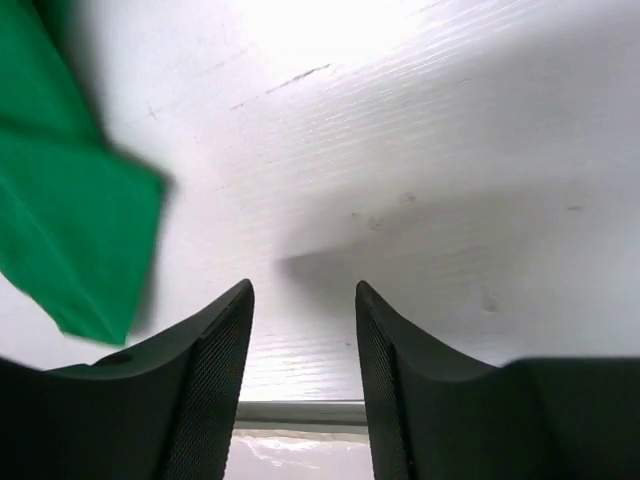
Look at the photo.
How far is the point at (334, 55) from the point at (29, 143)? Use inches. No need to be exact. 5 inches
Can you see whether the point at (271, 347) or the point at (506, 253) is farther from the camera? the point at (271, 347)
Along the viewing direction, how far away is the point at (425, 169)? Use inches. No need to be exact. 5 inches
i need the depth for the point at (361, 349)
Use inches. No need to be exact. 5 inches
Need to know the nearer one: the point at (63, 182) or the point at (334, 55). the point at (334, 55)
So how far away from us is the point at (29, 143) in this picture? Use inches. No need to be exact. 6 inches
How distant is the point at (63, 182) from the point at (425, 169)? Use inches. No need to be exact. 6 inches
